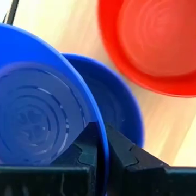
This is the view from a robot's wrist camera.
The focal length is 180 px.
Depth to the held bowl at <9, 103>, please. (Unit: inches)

Roughly 4.9 inches from the viewpoint.

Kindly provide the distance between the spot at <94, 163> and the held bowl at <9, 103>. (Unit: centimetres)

roughly 9.3 centimetres

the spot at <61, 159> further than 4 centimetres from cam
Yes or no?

Yes

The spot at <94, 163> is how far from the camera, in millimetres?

Roughly 60 millimetres from the viewpoint.

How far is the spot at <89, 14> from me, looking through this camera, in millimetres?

About 198 millimetres.

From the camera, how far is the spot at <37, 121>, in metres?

Approximately 0.126 metres.

